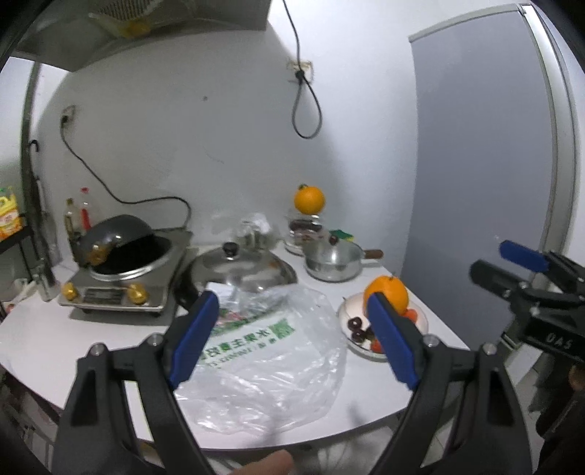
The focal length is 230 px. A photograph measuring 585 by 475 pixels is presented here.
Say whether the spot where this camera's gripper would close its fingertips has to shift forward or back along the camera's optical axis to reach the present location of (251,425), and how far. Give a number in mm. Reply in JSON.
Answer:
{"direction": "forward", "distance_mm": 84}

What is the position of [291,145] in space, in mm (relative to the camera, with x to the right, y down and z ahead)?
(1, -318, 741)

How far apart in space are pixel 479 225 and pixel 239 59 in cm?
90.7

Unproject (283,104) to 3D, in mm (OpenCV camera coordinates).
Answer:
(-27, -457, 683)

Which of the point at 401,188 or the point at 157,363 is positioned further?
the point at 401,188

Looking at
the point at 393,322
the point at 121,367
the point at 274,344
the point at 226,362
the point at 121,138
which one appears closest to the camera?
the point at 121,367

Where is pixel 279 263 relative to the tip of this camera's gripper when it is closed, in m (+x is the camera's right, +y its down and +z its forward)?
(-0.029, 0.036, 0.451)

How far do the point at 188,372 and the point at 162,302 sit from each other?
367 millimetres

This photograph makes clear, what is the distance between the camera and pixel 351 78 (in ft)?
2.24

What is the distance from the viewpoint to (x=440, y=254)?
22.69 inches

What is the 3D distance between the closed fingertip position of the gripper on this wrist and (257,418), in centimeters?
23.5

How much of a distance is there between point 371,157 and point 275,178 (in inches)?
15.41

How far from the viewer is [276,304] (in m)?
0.44

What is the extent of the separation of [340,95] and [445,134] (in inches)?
16.29

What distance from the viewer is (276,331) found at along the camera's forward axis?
0.40 m

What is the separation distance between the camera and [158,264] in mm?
466

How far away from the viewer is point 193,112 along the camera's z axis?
631 millimetres

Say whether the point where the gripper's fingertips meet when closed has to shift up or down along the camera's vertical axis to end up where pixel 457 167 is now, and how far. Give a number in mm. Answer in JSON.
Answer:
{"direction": "up", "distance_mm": 222}

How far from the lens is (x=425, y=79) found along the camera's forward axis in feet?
1.57

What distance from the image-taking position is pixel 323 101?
27.62 inches

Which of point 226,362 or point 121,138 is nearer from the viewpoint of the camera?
point 226,362

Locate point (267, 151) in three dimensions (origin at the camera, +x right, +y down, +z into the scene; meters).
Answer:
(-0.081, -0.291, 0.733)

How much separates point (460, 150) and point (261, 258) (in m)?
0.61

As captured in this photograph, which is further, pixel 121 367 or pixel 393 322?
pixel 393 322

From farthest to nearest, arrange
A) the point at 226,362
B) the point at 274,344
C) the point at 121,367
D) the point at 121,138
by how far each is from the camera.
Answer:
the point at 121,138 > the point at 274,344 > the point at 226,362 > the point at 121,367

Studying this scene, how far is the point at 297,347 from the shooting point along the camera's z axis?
1.188 feet

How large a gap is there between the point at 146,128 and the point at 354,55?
0.84 meters
